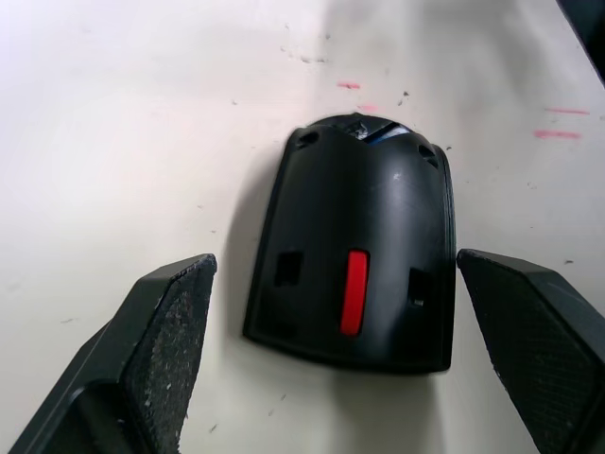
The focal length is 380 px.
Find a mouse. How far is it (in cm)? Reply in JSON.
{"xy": [352, 288], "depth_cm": 9.8}
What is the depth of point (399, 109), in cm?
18.5
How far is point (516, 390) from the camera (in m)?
0.08
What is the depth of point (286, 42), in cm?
22.1
